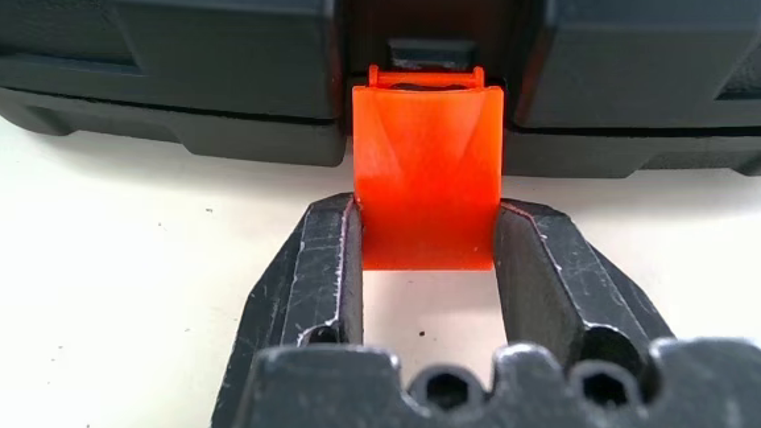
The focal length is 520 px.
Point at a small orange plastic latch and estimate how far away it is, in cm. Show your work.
Location: (427, 172)
Edges: (427, 90), (427, 270)
Size in pixels = 270 - 90 = 180 px
Real size ≈ 3.5 cm
Distance from the camera = focal length × real size / size in pixels = 520 × 3.5 / 180 = 10.1 cm
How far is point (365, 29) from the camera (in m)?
0.100
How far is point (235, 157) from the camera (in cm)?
13.5
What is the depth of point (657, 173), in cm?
14.1
